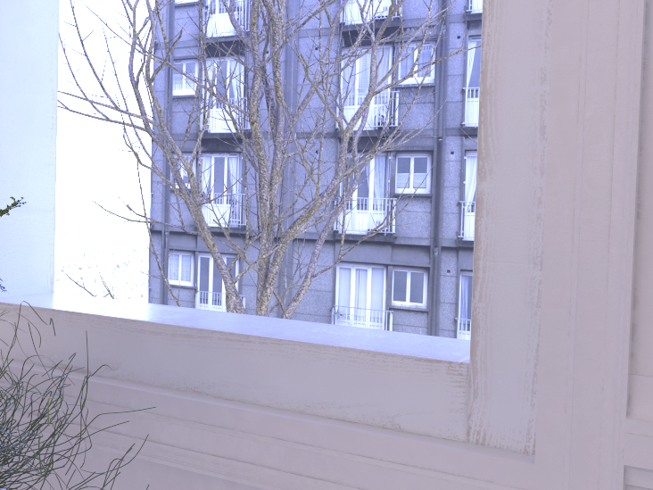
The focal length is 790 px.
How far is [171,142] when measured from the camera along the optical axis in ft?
9.30

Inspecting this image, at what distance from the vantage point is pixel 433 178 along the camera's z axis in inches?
182

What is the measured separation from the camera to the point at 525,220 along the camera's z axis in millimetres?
1036

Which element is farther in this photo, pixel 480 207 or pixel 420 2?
pixel 420 2

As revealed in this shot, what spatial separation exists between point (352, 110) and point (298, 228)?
188cm

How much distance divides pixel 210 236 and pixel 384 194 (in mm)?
1915

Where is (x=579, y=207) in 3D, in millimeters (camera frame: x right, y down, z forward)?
(310, -46, 963)

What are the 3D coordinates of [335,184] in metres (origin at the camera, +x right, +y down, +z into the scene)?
(0.04, -0.24, 3.12)

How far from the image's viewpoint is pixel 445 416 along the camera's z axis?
1.10 meters

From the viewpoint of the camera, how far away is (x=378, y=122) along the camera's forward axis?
480 centimetres

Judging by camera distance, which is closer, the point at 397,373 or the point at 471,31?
the point at 397,373

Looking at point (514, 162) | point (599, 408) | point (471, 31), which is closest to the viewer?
point (599, 408)

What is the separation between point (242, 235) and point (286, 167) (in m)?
0.57

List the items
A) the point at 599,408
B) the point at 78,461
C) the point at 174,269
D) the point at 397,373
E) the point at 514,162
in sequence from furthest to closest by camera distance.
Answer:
the point at 174,269 → the point at 78,461 → the point at 397,373 → the point at 514,162 → the point at 599,408

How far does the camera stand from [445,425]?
43.4 inches

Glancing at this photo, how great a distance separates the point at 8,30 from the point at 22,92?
125 mm

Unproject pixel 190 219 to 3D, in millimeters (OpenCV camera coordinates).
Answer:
(-952, -182, 5557)

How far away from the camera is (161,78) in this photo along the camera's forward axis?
566cm

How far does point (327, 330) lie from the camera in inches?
52.2

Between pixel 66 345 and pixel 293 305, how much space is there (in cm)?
201

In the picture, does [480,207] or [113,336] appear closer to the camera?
[480,207]

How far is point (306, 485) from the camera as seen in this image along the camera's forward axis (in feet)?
3.82

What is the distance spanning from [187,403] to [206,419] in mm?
43
